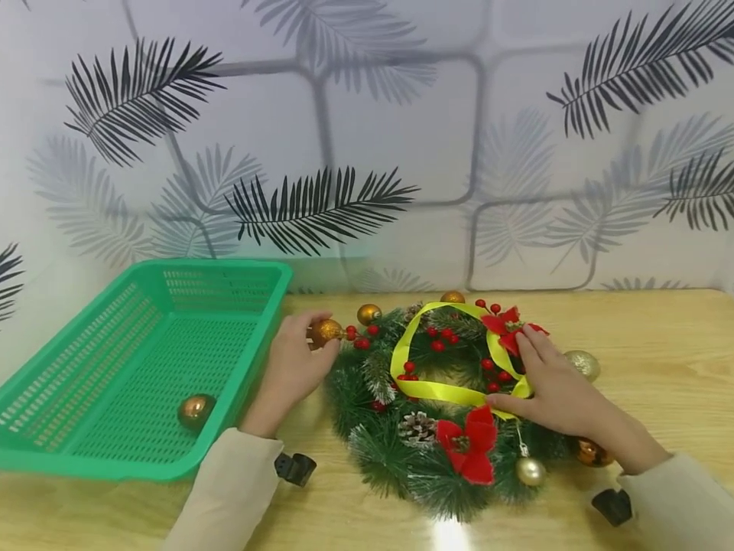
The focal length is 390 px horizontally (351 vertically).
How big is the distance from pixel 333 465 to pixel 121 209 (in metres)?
0.506

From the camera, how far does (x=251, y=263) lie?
0.632m

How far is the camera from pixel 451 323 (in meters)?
0.508

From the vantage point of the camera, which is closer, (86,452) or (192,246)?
(86,452)

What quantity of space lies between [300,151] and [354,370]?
0.314m

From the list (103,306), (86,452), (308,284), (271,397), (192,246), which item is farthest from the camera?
(308,284)

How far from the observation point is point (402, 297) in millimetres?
674

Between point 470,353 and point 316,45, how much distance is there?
0.451m

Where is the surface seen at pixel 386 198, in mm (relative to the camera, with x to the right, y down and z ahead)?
(27, -118, 544)

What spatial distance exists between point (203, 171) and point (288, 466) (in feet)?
1.376

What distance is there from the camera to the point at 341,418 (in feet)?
1.511

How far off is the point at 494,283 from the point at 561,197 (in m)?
0.179

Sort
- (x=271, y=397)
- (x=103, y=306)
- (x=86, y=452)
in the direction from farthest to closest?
(x=103, y=306) → (x=86, y=452) → (x=271, y=397)

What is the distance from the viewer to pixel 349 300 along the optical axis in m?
0.679

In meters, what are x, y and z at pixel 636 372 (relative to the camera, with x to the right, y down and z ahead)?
(0.363, 0.144, 0.525)

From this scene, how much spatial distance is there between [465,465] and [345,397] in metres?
0.154

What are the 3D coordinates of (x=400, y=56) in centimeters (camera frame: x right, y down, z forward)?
(3.7, -27.0, 44.0)

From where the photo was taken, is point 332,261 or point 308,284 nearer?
point 332,261

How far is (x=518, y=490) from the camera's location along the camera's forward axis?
1.290ft

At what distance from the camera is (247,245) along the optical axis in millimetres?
608

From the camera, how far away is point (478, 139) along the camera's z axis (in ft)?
1.622

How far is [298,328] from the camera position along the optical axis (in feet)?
1.384
